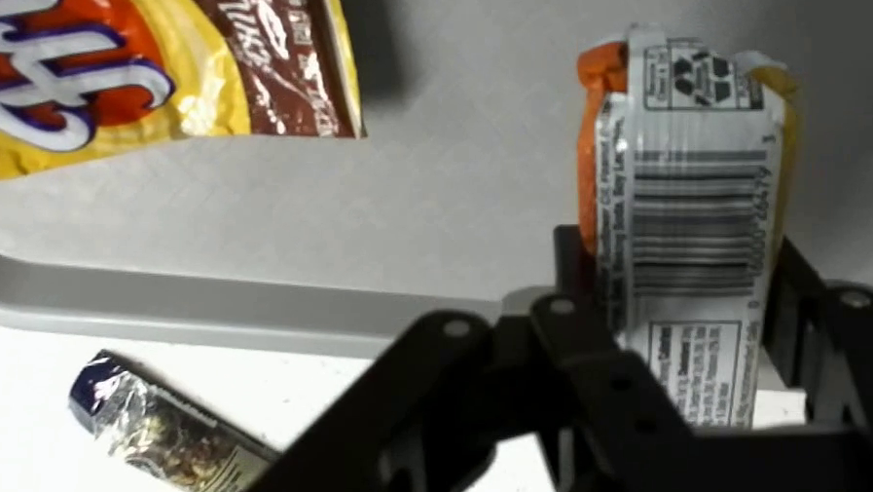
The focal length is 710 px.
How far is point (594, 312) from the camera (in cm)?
12.2
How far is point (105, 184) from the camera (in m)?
0.244
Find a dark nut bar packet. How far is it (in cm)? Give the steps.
Location: (153, 428)
Endpoints: (143, 470), (187, 399)
Apparent size = √((187 − 143)² + (470 − 399)²) = 84 px
True size ≈ 3.3 cm
Depth = focal length × true size / apparent size = 710 × 3.3 / 84 = 27.9 cm
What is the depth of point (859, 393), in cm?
9.2
